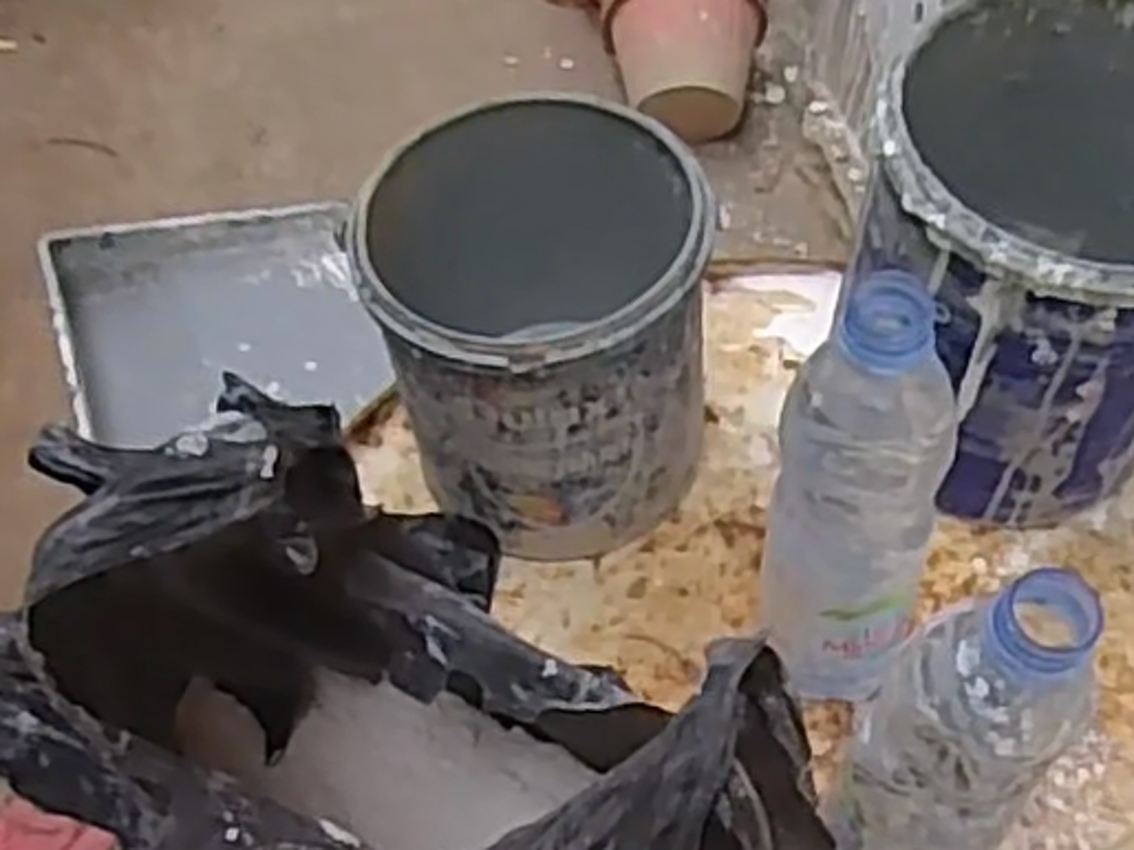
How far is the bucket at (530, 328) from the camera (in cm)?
65.5
